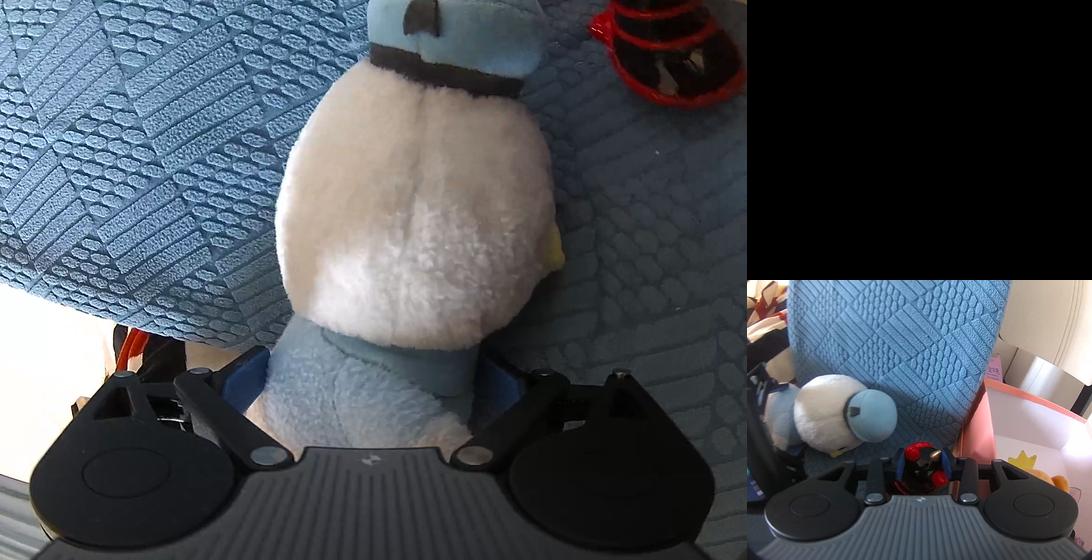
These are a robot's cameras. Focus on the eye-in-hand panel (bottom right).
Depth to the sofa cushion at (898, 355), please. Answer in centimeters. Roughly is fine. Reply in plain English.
Looking through the camera, the sofa cushion at (898, 355) is about 20 cm away.
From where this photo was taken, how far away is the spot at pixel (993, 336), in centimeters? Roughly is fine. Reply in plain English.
Looking through the camera, the spot at pixel (993, 336) is about 16 cm away.
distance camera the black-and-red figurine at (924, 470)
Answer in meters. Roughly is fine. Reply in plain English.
The black-and-red figurine at (924, 470) has a depth from the camera of 0.12 m.
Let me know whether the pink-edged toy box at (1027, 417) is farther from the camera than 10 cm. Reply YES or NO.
YES.
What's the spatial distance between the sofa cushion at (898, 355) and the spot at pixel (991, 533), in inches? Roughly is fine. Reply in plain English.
The segment joining the sofa cushion at (898, 355) and the spot at pixel (991, 533) has a length of 8 in.
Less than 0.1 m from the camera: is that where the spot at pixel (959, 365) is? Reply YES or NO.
NO.
